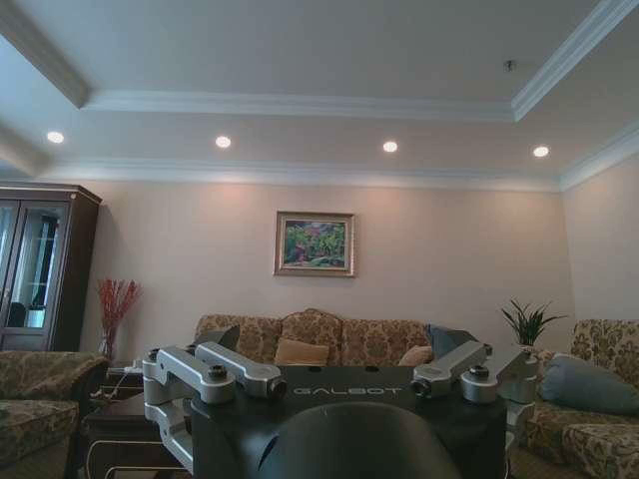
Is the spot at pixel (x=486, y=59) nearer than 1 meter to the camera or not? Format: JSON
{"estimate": false}
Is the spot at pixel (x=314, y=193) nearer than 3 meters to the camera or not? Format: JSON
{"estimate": false}
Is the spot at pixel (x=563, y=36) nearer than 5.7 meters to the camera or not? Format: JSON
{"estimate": true}
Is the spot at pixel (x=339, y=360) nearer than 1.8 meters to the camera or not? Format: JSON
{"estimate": false}
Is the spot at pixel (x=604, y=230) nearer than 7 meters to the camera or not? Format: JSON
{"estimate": true}
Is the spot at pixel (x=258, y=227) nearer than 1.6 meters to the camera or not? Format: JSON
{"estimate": false}
